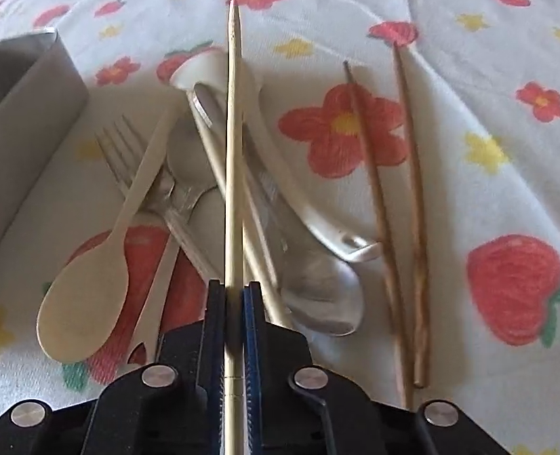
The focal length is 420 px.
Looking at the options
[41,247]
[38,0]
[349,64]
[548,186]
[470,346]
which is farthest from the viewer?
[38,0]

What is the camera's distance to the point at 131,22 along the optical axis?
324 mm

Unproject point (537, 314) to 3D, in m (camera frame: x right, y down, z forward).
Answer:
(0.104, 0.037, 0.142)

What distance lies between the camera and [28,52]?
248 millimetres

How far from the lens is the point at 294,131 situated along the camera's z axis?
0.21m

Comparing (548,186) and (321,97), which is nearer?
(548,186)

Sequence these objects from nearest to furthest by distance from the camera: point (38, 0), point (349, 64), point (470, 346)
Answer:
point (470, 346), point (349, 64), point (38, 0)

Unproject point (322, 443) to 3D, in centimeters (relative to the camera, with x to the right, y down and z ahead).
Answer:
(0.9, 4.1, 7.1)

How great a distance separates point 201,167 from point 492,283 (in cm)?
14.8

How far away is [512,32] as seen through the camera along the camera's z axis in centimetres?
24.6

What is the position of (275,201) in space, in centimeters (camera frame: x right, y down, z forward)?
(-0.2, -1.2, 18.8)

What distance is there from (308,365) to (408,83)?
18.8 centimetres

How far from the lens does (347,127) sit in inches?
8.34

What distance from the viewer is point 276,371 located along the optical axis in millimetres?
88

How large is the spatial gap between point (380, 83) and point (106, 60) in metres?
0.21

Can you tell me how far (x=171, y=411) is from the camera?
74 mm

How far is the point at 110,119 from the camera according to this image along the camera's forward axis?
0.24 metres

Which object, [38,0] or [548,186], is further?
[38,0]

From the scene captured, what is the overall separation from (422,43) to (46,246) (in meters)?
0.26

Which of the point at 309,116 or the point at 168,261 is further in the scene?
the point at 309,116

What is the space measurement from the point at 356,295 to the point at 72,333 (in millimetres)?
115

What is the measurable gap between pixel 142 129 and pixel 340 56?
0.434ft

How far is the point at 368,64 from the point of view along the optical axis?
0.24 meters
